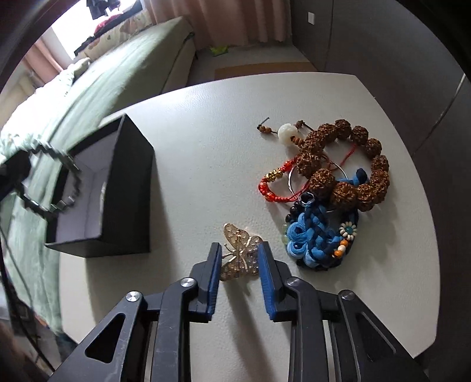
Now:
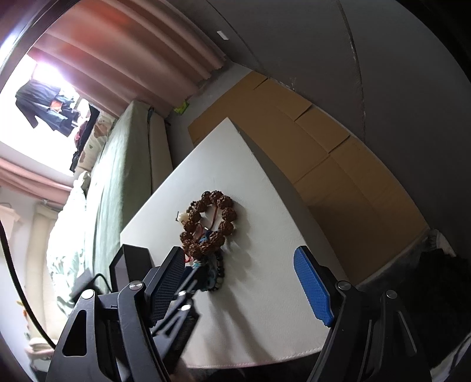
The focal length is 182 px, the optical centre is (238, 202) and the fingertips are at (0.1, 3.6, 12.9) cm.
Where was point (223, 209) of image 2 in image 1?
[376, 155]
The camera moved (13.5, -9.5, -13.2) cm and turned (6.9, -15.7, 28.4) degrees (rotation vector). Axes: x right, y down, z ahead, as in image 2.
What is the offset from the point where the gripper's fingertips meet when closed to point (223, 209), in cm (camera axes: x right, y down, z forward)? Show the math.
Same point in image 1: (376, 155)
Lens distortion: too large to triangulate
Depth by eye ≈ 22.7 cm
Right of the camera = (x − centre x) × depth / focal length = (223 − 238) × 22.7 / 182 = -1.9 cm
Down from the camera = (y − centre y) × depth / focal length = (209 − 202) × 22.7 / 182 = 0.9 cm
From the fingertips = (right, down, depth) − fingertips = (-1.9, 0.9, 22.7) − (0.1, 3.6, 12.9) = (-2.0, -2.7, 9.8) cm
If I closed now, would that point be between the fingertips? no
